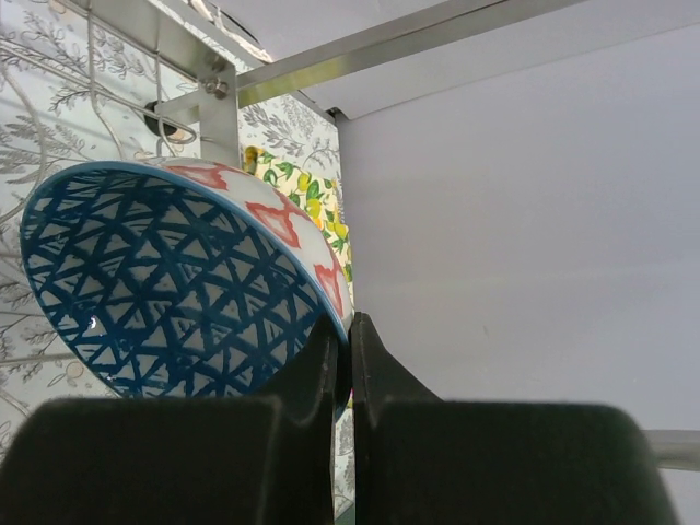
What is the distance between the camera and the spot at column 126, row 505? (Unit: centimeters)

3 centimeters

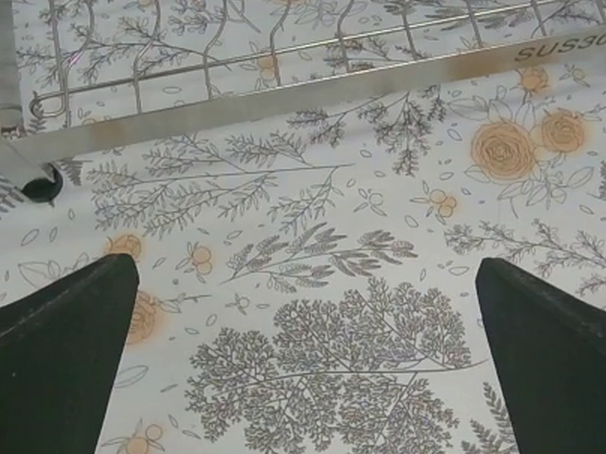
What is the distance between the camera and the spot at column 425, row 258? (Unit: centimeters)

34 centimeters

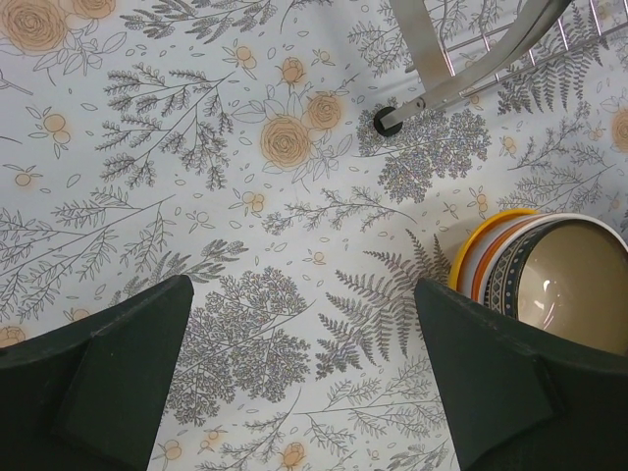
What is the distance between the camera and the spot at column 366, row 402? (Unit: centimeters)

32 centimeters

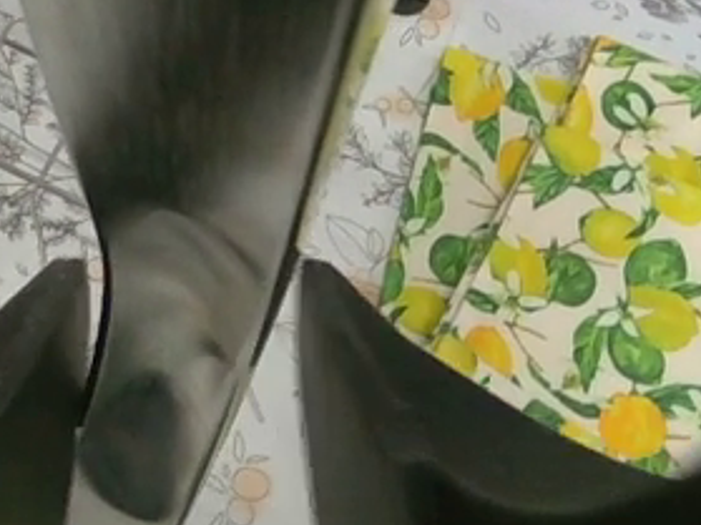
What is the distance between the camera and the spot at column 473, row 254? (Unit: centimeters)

37 centimeters

